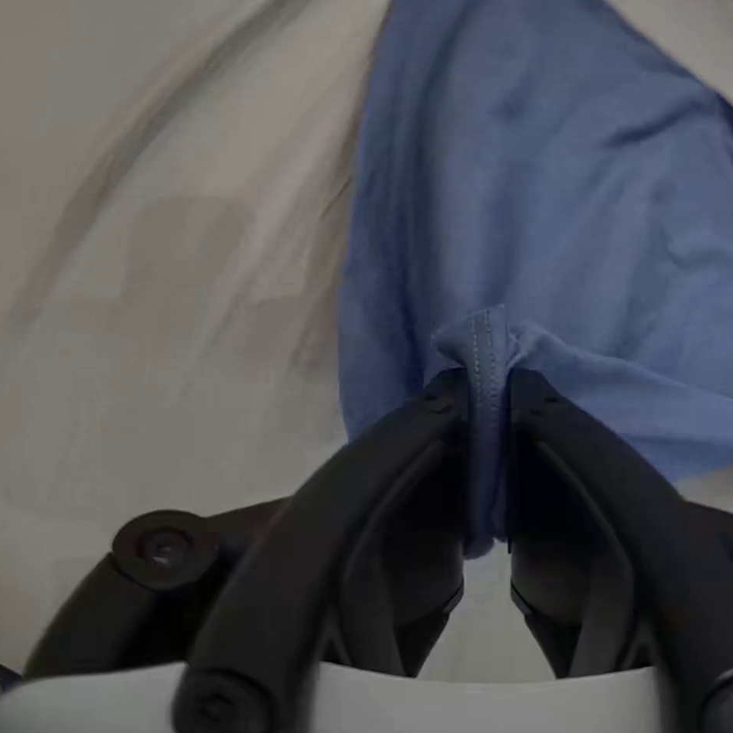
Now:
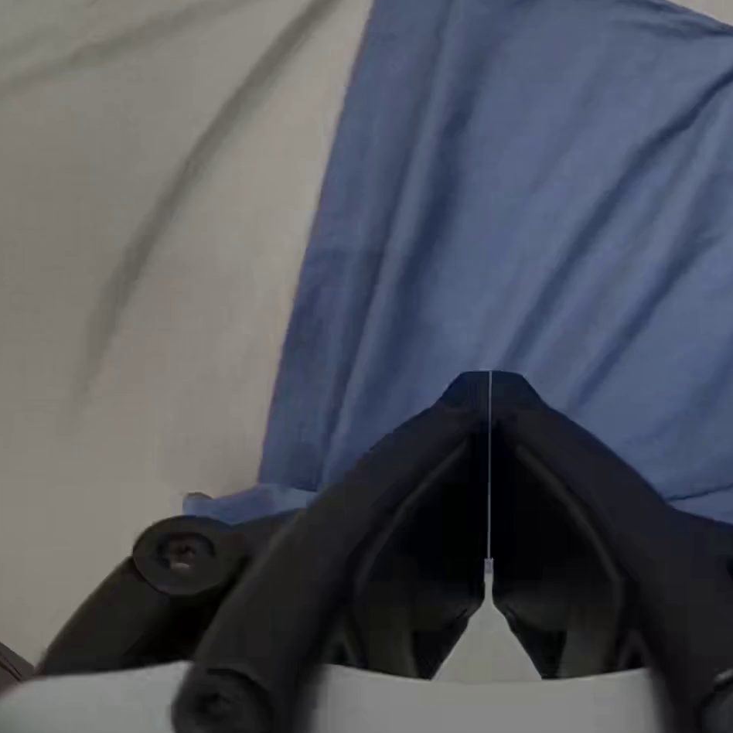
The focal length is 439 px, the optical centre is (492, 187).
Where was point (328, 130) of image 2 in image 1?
[358, 62]
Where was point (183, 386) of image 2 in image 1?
[177, 292]
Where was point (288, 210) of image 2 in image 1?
[313, 128]
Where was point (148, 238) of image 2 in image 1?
[155, 122]
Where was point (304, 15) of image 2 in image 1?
out of view
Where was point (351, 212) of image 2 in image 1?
[373, 144]
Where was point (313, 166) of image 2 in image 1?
[341, 92]
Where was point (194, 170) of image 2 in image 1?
[217, 63]
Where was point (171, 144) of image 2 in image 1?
[194, 31]
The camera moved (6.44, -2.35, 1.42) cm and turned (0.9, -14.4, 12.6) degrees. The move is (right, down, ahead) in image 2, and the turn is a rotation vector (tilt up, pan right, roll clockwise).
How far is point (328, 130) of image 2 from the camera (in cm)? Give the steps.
In image 1: (358, 62)
Lens distortion: too large to triangulate
Estimated depth ≈ 23.7 cm
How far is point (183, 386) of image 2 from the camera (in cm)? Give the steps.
In image 1: (177, 292)
Lens distortion: too large to triangulate
Estimated depth ≈ 15.2 cm
